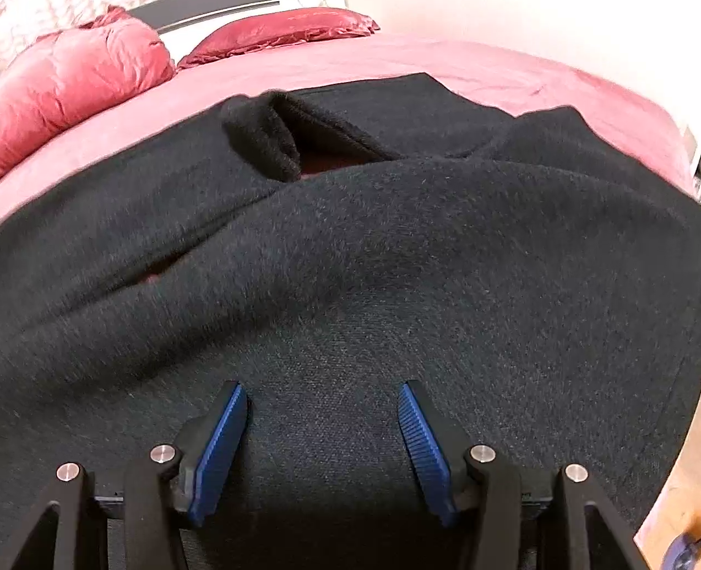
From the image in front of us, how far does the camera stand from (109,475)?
6.4cm

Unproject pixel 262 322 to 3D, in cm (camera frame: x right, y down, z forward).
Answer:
(-3.5, 1.5, 13.0)

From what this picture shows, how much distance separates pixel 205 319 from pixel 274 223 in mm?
51

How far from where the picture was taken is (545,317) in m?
0.132

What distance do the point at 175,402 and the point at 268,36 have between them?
1.361 metres

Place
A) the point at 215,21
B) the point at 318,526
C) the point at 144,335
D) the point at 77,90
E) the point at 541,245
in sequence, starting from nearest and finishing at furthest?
the point at 318,526 → the point at 144,335 → the point at 541,245 → the point at 77,90 → the point at 215,21

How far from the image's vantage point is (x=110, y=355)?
11.4 centimetres

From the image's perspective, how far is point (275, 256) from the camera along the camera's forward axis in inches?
5.32

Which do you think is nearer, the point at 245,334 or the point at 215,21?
the point at 245,334

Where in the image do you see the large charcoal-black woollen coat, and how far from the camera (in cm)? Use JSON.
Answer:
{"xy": [383, 264], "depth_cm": 14.1}

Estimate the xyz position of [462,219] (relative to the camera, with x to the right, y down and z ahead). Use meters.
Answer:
(0.052, -0.031, 0.149)

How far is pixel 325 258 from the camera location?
0.453 feet

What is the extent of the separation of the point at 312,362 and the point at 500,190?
124 millimetres

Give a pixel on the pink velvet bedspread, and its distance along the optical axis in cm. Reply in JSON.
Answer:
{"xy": [466, 60], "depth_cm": 54.6}

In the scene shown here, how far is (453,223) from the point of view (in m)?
0.148

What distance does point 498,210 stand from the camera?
6.01 inches

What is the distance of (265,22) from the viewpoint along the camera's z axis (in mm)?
1020

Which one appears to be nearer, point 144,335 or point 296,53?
point 144,335

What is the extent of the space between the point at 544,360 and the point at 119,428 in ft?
0.581
